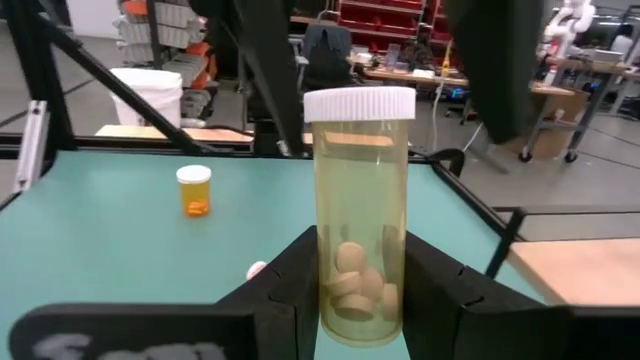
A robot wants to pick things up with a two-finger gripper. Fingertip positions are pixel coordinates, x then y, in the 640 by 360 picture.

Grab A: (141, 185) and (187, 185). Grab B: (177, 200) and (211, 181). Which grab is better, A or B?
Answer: B

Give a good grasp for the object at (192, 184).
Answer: [[171, 193], [218, 189]]

